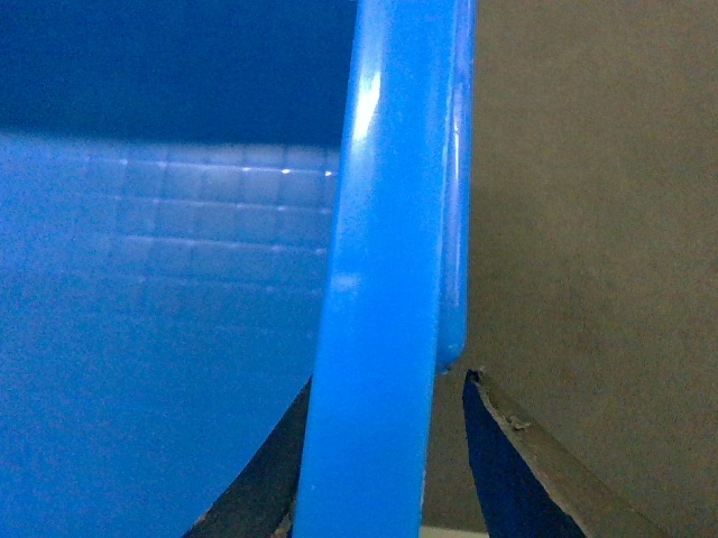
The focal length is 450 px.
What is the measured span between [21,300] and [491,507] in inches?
10.27

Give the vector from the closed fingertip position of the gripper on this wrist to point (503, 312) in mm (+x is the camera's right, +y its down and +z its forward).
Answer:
(90, 2, 229)

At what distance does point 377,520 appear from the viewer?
2.42 inches

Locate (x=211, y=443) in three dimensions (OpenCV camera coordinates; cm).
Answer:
(-7.7, 8.1, 21.9)

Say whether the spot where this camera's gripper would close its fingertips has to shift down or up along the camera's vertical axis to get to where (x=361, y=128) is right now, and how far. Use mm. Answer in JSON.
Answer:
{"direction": "up", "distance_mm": 47}

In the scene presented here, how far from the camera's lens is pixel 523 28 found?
1.566 ft

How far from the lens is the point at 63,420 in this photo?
0.226 m

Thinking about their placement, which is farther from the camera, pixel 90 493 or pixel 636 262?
pixel 636 262

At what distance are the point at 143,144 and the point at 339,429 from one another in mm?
238

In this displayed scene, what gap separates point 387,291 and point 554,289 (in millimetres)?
305

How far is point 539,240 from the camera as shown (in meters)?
0.357

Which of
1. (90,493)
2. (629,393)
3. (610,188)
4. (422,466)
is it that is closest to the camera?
(422,466)

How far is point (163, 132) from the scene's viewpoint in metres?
0.239

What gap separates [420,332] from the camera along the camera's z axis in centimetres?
6.7

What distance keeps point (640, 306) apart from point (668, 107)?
0.227m

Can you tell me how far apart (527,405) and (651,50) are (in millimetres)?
409

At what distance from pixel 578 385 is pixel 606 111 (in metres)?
0.273

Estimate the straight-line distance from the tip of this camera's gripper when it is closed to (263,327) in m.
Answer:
0.142

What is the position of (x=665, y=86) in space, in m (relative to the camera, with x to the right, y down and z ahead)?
(0.295, -0.190, 0.443)

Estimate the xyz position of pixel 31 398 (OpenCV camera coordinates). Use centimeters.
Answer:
(-17.2, 6.2, 22.8)

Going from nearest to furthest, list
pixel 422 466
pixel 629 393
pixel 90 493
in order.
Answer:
pixel 422 466
pixel 90 493
pixel 629 393

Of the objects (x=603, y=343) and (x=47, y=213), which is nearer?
(x=47, y=213)

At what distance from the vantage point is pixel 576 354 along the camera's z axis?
0.317 metres

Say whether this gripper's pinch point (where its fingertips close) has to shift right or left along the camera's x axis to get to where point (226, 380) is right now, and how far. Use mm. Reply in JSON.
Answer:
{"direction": "left", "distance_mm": 80}

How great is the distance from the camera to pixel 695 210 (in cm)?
37.5

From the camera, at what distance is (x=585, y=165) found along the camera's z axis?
0.394 meters
